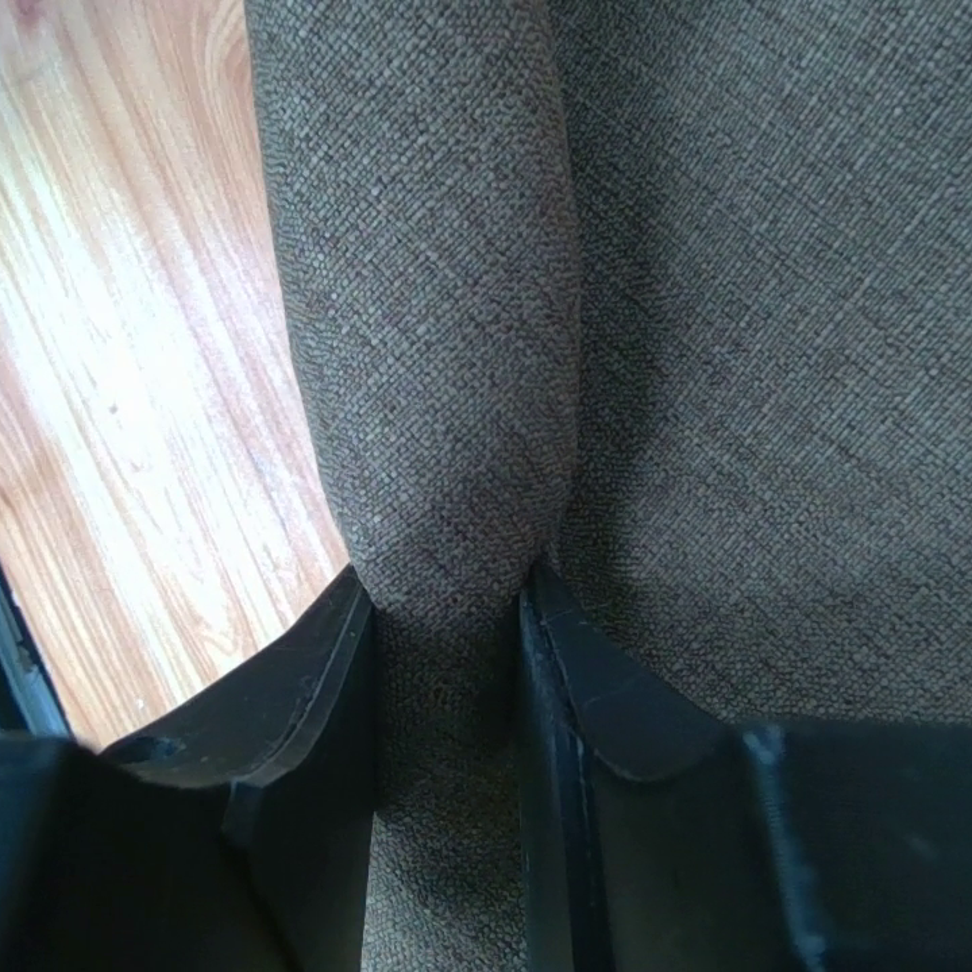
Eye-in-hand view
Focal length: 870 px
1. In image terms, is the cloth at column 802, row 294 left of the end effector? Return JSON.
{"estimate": false}
